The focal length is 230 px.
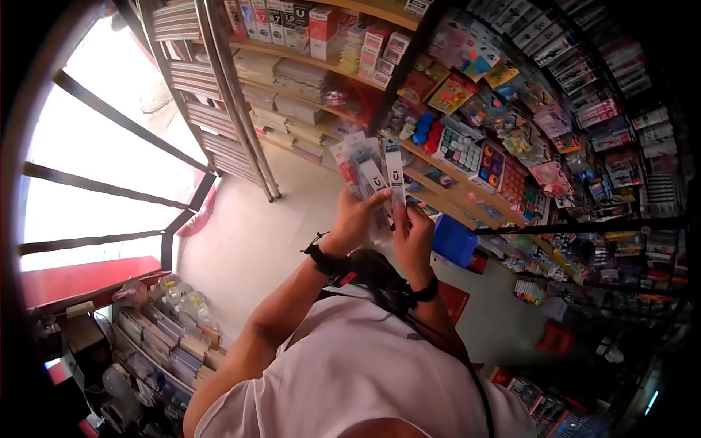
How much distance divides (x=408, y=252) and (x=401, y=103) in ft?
2.23

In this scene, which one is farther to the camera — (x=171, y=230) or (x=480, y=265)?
(x=480, y=265)

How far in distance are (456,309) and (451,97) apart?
1665 mm

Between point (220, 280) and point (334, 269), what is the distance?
1.36 meters

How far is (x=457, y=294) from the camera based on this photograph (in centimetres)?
181.5

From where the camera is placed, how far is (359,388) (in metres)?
0.19

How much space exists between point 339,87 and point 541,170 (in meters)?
0.81

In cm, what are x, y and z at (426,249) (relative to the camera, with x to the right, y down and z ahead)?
(11.1, 3.0, 37.8)

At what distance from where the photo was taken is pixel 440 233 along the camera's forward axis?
138.1 centimetres

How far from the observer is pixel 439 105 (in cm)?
62.1

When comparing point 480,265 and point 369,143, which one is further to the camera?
point 480,265

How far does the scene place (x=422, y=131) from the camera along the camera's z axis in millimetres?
779

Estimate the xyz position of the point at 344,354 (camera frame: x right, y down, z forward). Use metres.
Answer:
(-0.022, 0.154, 0.252)

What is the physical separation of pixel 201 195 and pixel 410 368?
1.61 meters

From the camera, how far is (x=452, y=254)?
144.8cm

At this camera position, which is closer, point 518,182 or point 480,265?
point 518,182

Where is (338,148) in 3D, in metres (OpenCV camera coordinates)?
(-0.040, -0.138, 0.356)

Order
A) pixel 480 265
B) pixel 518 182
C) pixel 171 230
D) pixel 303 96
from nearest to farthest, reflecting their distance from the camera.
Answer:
1. pixel 303 96
2. pixel 518 182
3. pixel 171 230
4. pixel 480 265

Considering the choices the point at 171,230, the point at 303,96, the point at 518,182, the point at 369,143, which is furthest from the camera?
the point at 171,230

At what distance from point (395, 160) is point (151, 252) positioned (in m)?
1.72

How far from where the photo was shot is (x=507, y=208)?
0.94 m

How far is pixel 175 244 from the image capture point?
1.25m

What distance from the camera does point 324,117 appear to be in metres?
0.93
